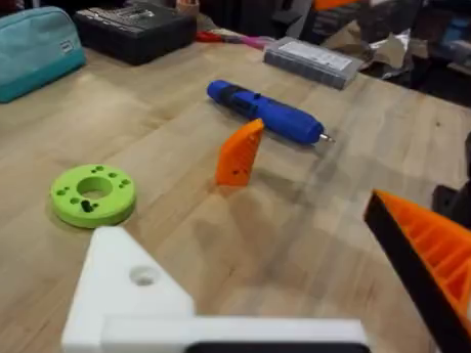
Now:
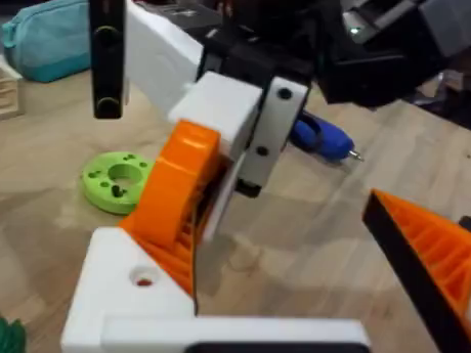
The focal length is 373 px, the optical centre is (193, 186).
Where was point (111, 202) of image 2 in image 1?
[83, 217]
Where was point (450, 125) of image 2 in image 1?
[417, 95]
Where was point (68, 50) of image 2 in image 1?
[25, 67]
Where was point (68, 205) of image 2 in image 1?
[38, 226]
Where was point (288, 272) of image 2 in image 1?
[270, 264]
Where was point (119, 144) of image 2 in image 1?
[87, 157]
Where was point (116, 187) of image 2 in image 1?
[86, 202]
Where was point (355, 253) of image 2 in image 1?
[335, 235]
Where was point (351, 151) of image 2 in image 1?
[322, 135]
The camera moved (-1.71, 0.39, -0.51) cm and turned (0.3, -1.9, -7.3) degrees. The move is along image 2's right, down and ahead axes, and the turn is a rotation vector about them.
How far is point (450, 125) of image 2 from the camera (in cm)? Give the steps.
In image 1: (417, 95)
Lens distortion: small
With the camera's turn undone = (417, 95) rotated by (-0.3, 1.9, 7.3) degrees = (444, 126)
Parallax in x = 444 - 450 = -6 px, too small to triangulate
Depth ≈ 80.6 cm
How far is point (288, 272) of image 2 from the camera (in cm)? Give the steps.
In image 1: (270, 264)
Lens distortion: small
With the camera's turn undone = (270, 264) rotated by (-0.3, 1.9, 7.3) degrees = (272, 277)
Parallax in x = 272 - 288 = -16 px
Pixels from centre = 272 - 193 = 79 px
Depth = (focal length × move right - pixels from centre × move ahead) / parallax = (373 × (-1.71) - 79 × (-0.51)) / (-16) = (-637.83 - (-40.29)) / (-16) = -597.54 / (-16) = 37.3 cm
